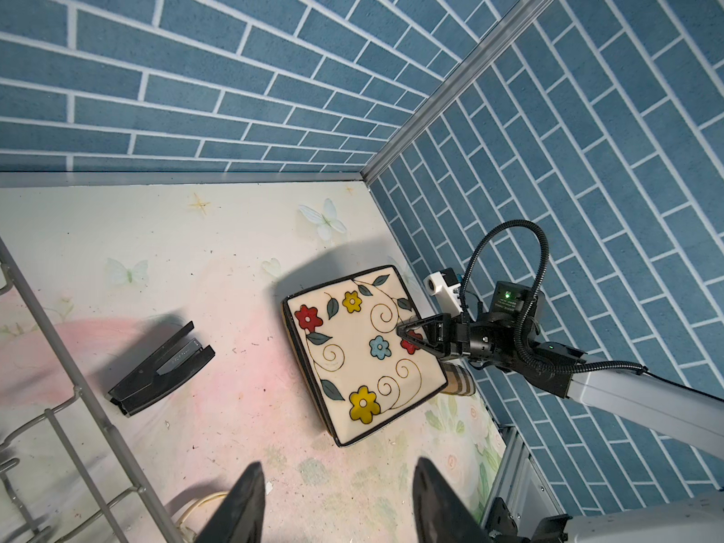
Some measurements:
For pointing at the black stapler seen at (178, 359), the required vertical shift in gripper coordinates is down.
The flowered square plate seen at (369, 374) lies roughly 37.9 cm from the fingertips.
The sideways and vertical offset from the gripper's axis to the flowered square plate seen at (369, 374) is 4.4 cm to the right and 22.9 cm down.
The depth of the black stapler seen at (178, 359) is 33.4 cm.
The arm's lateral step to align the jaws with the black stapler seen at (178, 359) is 17.6 cm to the left.
